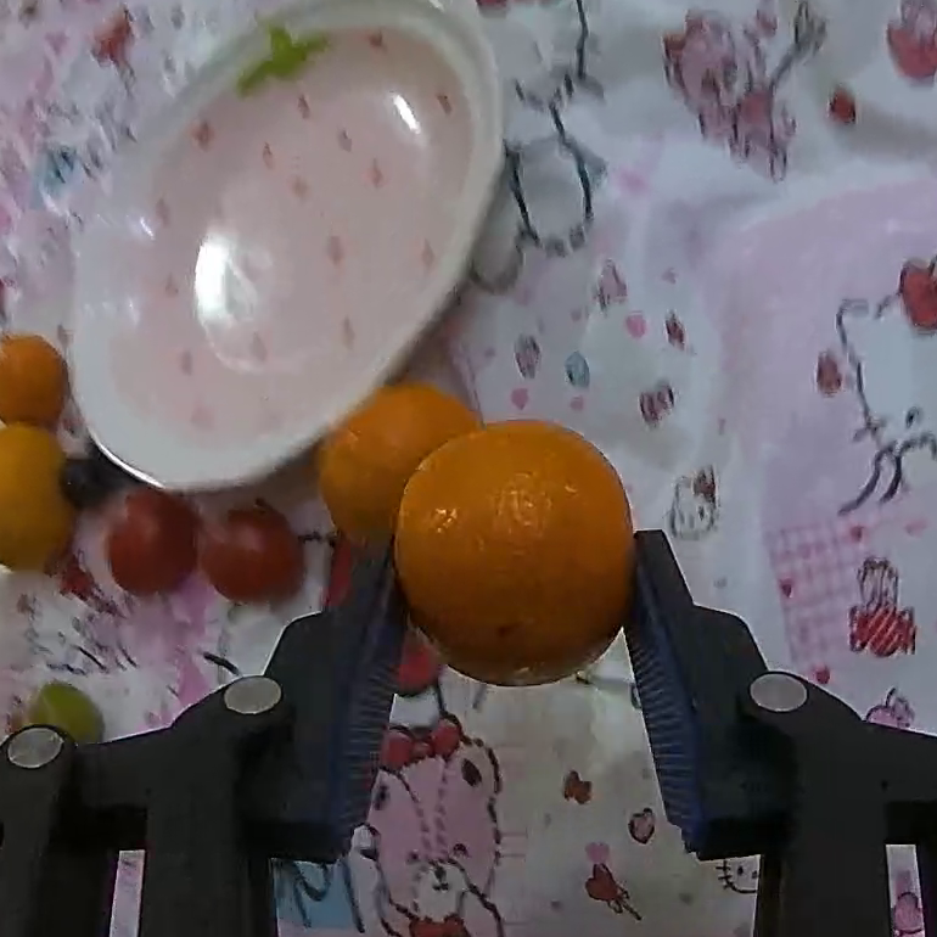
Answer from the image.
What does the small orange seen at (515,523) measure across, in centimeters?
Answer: The small orange seen at (515,523): about 3.5 cm.
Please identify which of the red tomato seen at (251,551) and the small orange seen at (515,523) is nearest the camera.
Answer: The closer one is the small orange.
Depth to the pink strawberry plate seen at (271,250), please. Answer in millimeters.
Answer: Its depth is about 272 mm.
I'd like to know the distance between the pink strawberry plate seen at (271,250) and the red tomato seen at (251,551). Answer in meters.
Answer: Best guess: 0.118 m.
